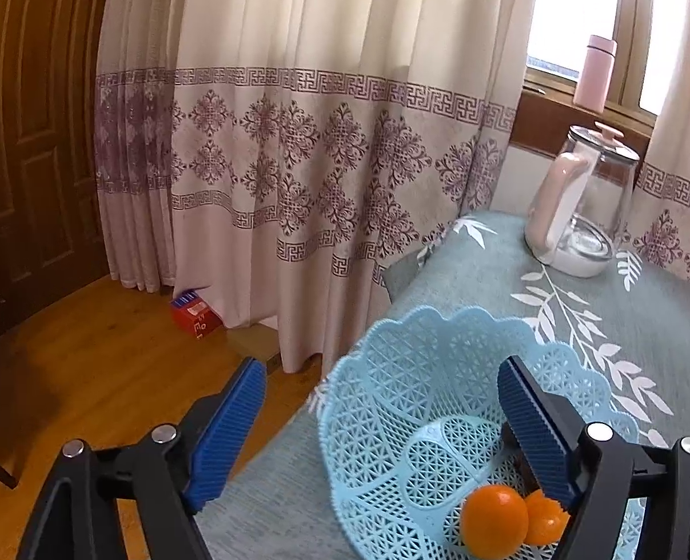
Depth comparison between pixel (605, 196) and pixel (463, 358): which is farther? Pixel (605, 196).
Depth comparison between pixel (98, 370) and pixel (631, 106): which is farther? Pixel (98, 370).
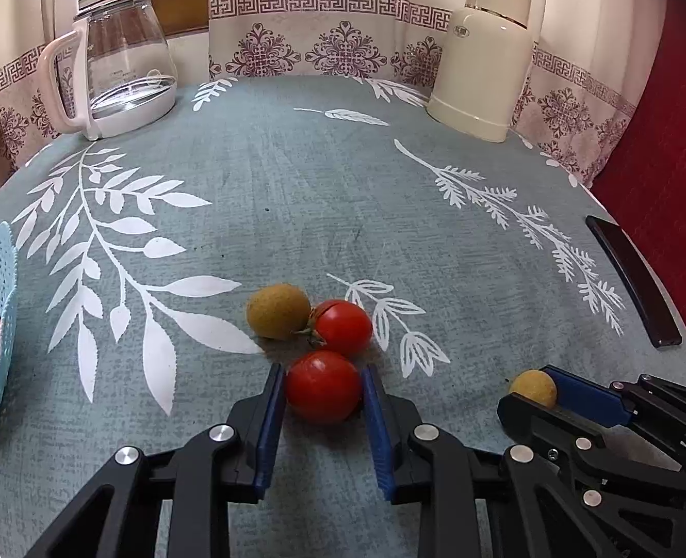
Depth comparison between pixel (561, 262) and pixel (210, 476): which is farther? Pixel (561, 262).
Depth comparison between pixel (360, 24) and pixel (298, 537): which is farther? Pixel (360, 24).
